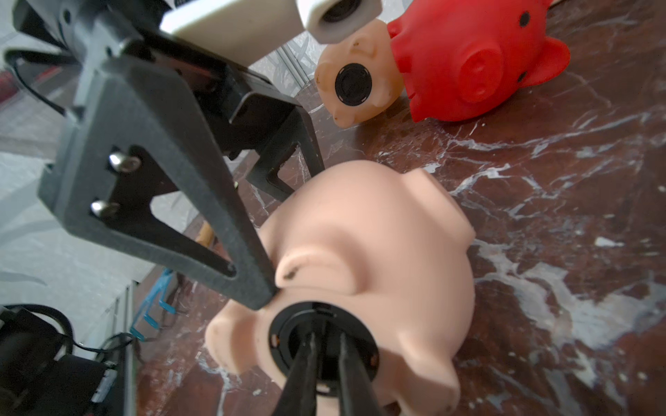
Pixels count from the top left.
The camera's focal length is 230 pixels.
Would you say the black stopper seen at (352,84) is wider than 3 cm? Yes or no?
Yes.
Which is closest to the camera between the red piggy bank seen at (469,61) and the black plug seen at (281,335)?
The black plug.
